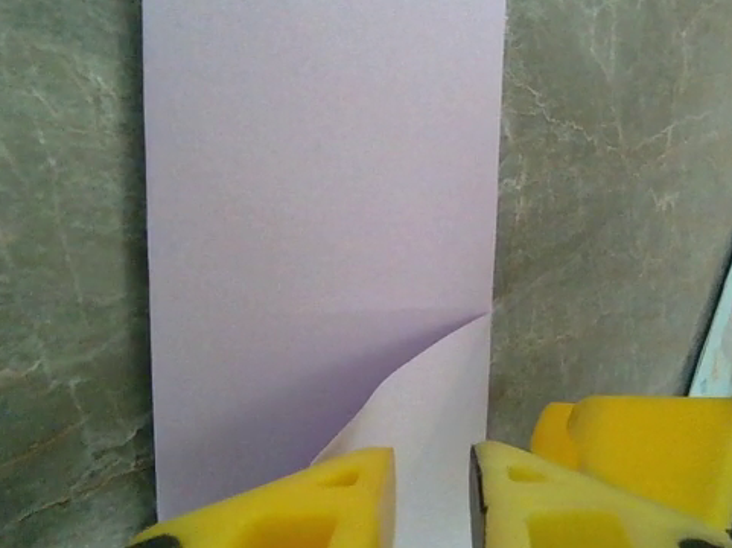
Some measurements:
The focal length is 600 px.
- in-plane offset from the gripper axis to the lilac paper at 324,23: left by 2.2 centimetres; up by 6.2 centimetres
- the lilac paper at 324,23 forward offset from the gripper tips along the tool axis: 5.3 centimetres
